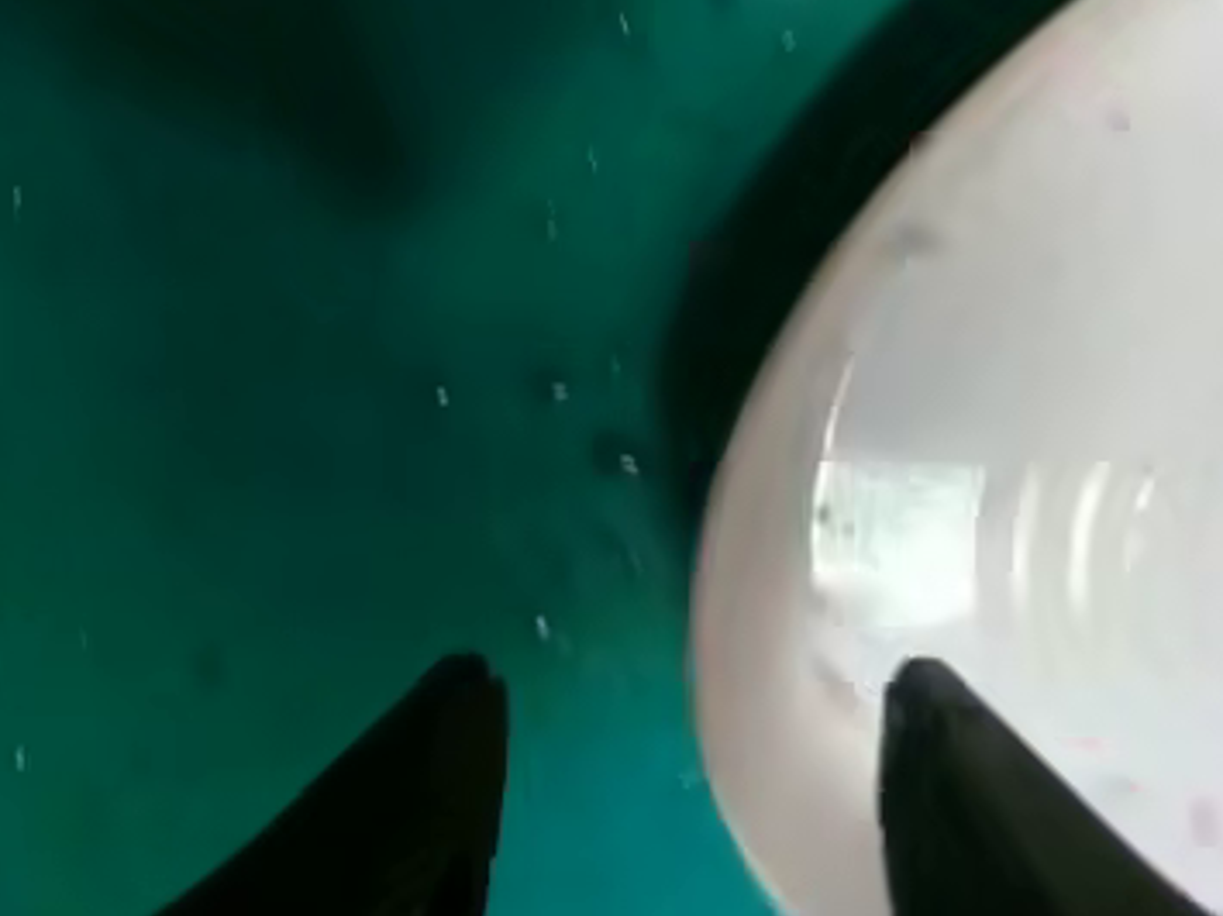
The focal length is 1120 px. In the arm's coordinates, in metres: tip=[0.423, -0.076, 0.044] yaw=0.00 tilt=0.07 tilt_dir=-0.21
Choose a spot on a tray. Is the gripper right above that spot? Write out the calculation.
Tray: at (105, 208)
Spot straight below the gripper: (663, 416)
Offset right in the picture ~ -0.059 m
Offset up in the picture ~ 0.029 m
Picture right, in the arm's axes = (cos(yaw), sin(yaw)) = (cos(0.00), sin(0.00)) = (1.000, 0.000)
Picture up, in the arm's axes = (-sin(yaw), cos(yaw)) = (0.000, 1.000)
Move = offset right * picture right + offset up * picture up = -0.059 * (1.000, 0.000) + 0.029 * (0.000, 1.000) = (-0.059, 0.029) m
Target = tip + move = (0.423, -0.076) + (-0.059, 0.029) = (0.364, -0.047) m
Distance to move = sqrt((-0.059)**2 + 0.029**2) = 0.066 m
Lined up (within 0.02 m)? 0.066 >= 0.02, so no
